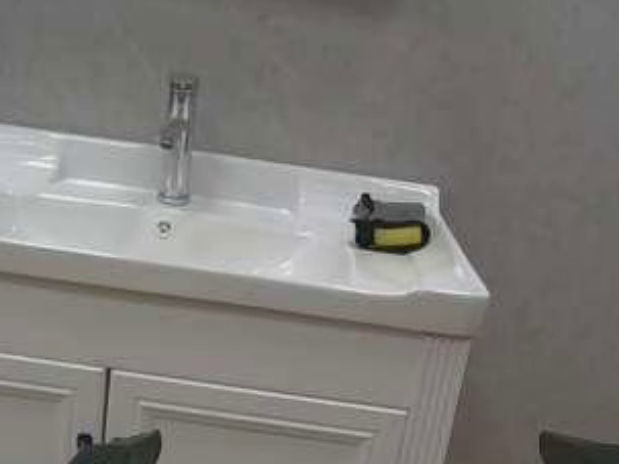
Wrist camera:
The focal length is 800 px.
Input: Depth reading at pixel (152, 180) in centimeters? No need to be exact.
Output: 111 cm
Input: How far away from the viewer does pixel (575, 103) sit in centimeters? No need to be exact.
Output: 107 cm
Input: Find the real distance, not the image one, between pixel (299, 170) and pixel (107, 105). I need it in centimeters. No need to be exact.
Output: 28 cm
